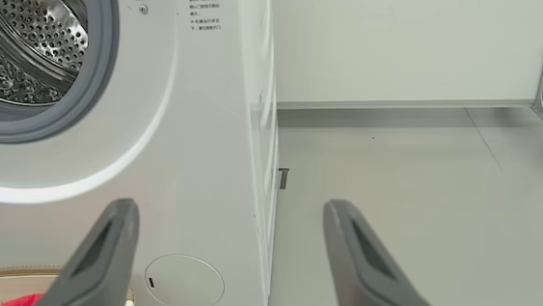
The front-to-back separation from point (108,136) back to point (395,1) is 19.1 inches.
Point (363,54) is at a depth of 41.7 inches.
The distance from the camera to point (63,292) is 3.0 inches.
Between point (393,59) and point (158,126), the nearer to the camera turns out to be point (158,126).
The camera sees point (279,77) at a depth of 43.2 inches.
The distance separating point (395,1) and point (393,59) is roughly 4.6 inches.
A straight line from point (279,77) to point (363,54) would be 7.2 inches long.
